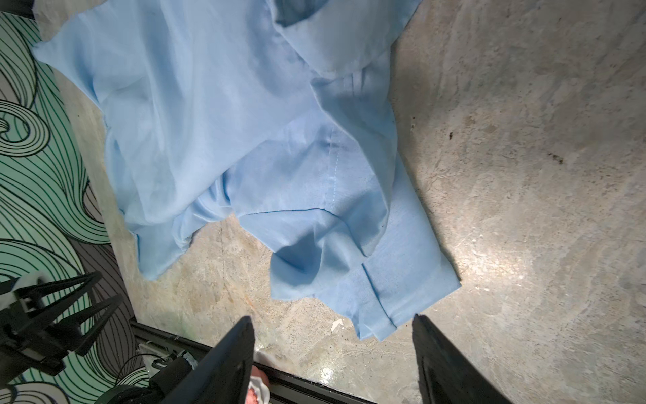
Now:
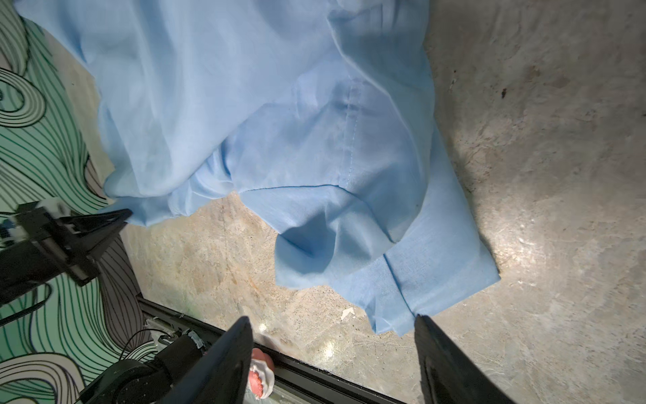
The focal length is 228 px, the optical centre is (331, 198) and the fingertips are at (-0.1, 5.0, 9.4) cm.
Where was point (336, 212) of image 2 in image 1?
[322, 232]
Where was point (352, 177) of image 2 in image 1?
[336, 202]
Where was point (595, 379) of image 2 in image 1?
[542, 370]
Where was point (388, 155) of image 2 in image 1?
[364, 184]
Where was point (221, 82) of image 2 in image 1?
[224, 127]
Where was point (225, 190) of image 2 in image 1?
[225, 214]
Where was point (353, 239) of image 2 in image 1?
[335, 254]
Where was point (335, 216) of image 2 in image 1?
[322, 235]
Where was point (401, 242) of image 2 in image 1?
[377, 256]
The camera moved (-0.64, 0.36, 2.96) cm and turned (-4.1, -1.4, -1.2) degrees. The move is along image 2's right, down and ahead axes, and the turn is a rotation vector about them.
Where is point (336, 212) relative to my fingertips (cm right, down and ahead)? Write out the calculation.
Match in image 1: (322, 232)
Lens distortion: small
With the camera's turn undone = (322, 232) rotated by (4.1, 1.4, 1.2) degrees = (327, 215)
Shift in x = 327 - 336 = -9 px, too small to triangulate
Depth ≈ 16.0 cm
Right of the camera = (x - centre x) × depth / focal length = (336 - 331) × 16.0 / 228 = 0.4 cm
Down from the camera = (y - centre y) × depth / focal length = (212 - 198) × 16.0 / 228 = 1.0 cm
From the fingertips = (right, down, depth) - fingertips = (0.4, 1.0, 16.0) - (-0.1, 5.0, 9.4) = (0.5, -4.0, 6.6) cm
Between the fingers? no
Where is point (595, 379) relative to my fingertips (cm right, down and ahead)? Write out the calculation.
Match in image 1: (542, 370)
Lens distortion: small
With the camera's turn undone = (542, 370) rotated by (4.1, 1.4, 1.2) degrees = (538, 353)
Shift in x = 538 - 595 = -57 px
Pixels from centre = 538 - 331 = 207 px
Depth = (focal length × move right - pixels from centre × move ahead) / shift = (228 × (-0.64) - 207 × 2.96) / (-57) = (-145.92 - 612.72) / (-57) = -758.64 / (-57) = 13.3 cm
Right of the camera ≈ 15.5 cm
Down from the camera ≈ 10.0 cm
From the fingertips = (right, down, depth) - fingertips = (15.5, 10.0, 13.3) - (-0.1, 5.0, 9.4) = (15.6, 5.0, 3.9) cm
Between the fingers? no
